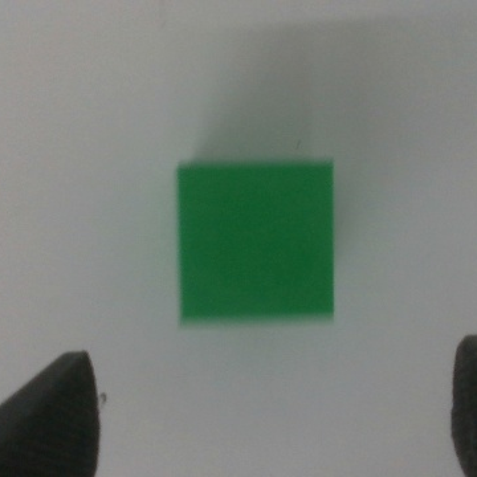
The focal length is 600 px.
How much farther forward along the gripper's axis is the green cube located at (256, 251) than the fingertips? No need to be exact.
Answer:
Around 7 centimeters
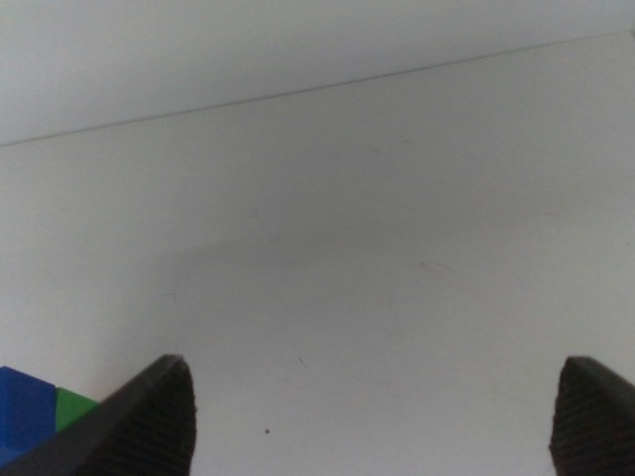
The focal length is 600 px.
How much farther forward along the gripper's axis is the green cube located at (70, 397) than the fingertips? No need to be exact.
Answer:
Around 26 centimeters
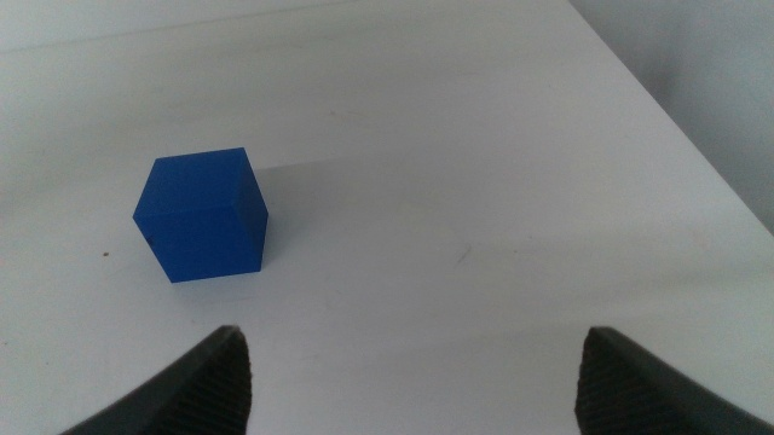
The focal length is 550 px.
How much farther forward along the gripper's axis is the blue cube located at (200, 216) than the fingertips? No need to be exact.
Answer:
Around 16 centimeters
